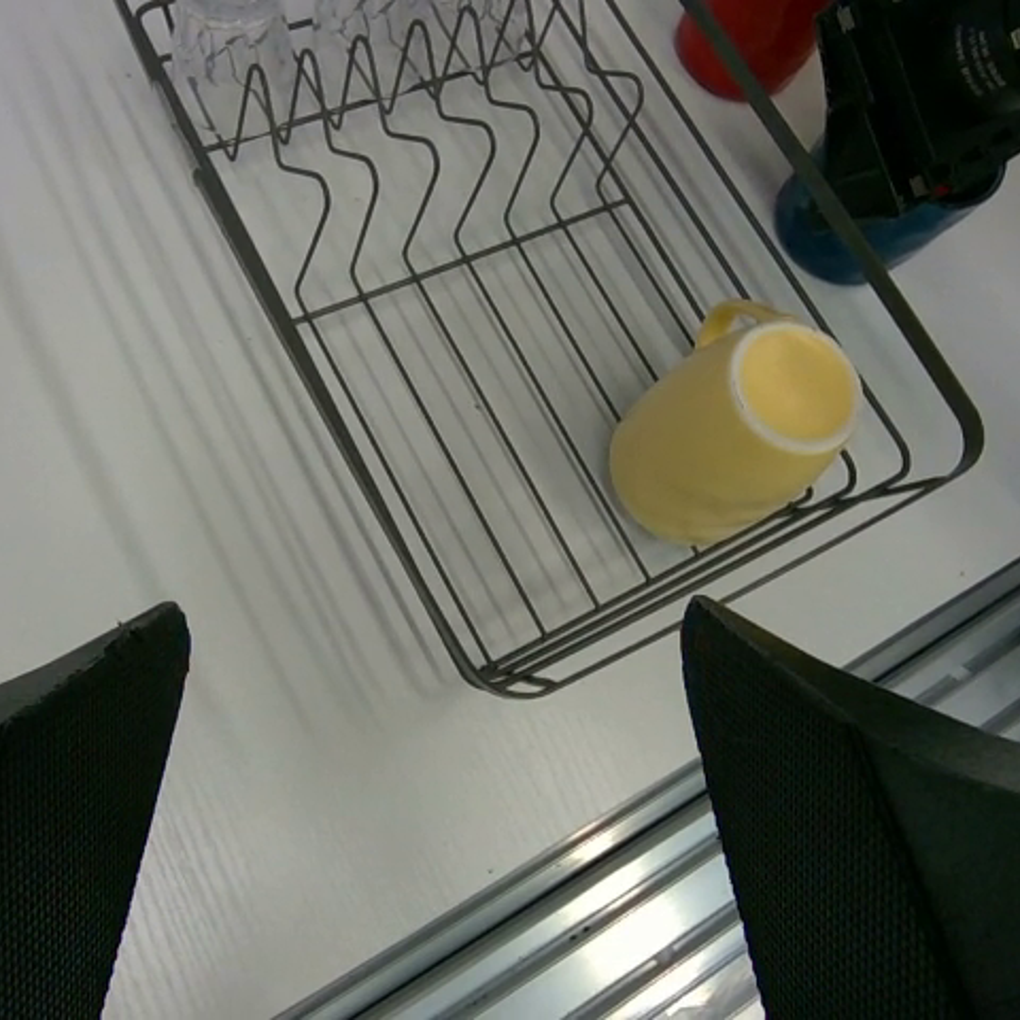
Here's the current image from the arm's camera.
Q1. With x growing to the right, is centre_x minus the mug at (749,419)'s x greater than zero?
A1. no

Q2. A person stands in front of the camera, facing it. Which of their hands, left or right, is nearer to the mug at (749,419)?
A2. left

